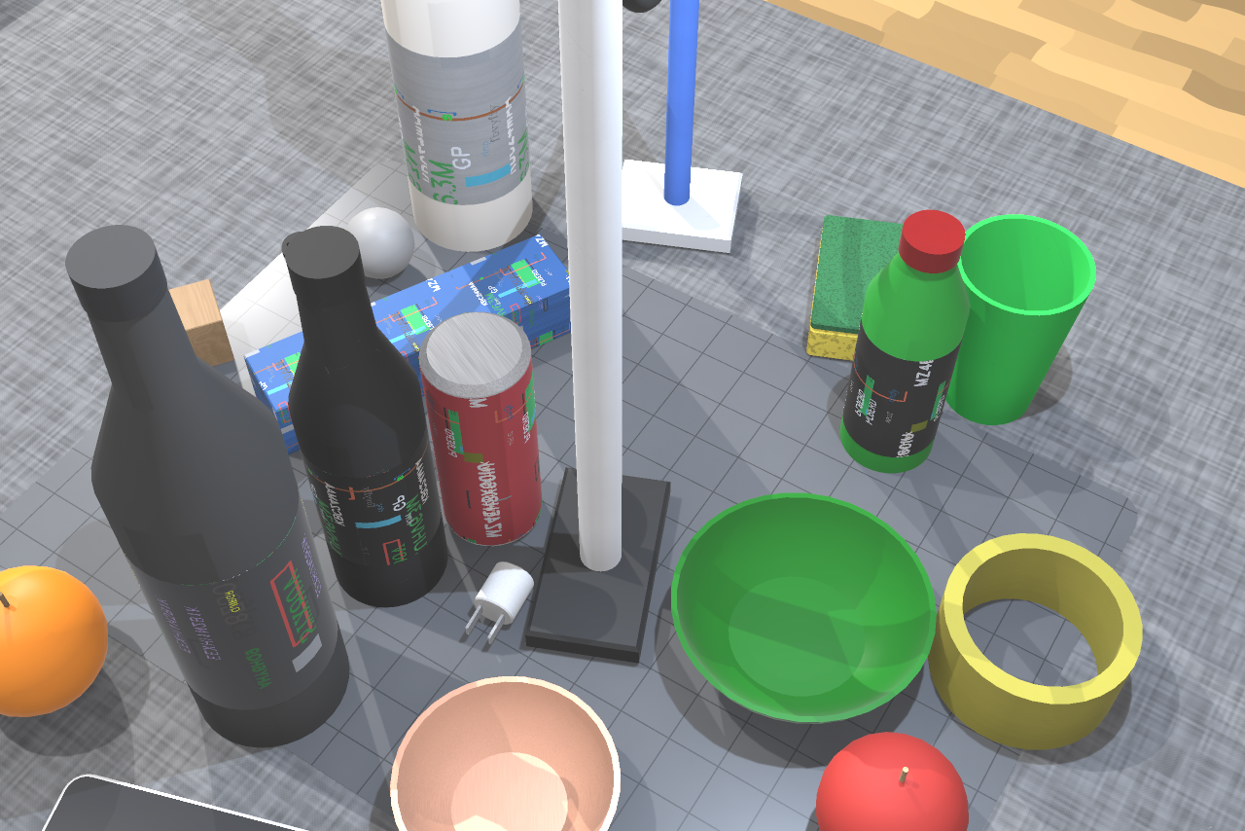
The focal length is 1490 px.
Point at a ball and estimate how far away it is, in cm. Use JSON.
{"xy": [382, 241], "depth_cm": 87.9}
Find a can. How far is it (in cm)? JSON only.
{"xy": [483, 426], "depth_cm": 70.6}
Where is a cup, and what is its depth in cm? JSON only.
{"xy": [1007, 335], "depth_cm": 77.1}
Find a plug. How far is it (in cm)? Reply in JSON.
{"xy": [501, 596], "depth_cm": 75.0}
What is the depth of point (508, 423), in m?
0.711
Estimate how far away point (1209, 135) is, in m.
1.913
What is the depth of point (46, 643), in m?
0.690
